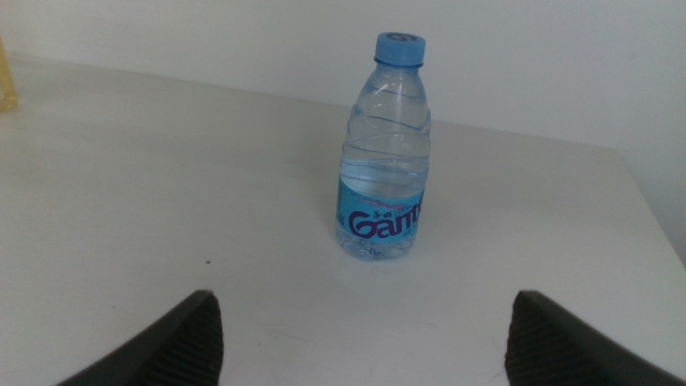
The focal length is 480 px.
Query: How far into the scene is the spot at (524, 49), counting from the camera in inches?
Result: Maybe 22.2 inches.
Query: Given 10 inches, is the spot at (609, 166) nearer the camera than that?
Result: nope
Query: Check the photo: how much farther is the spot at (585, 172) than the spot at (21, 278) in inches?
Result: I'd say 8.4 inches.
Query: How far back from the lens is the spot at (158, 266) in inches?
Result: Around 13.6 inches.
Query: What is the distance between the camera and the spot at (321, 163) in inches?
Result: Its depth is about 19.8 inches.
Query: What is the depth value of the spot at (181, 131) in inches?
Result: Around 21.4 inches.
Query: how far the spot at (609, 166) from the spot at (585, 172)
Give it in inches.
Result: Looks like 1.6 inches.
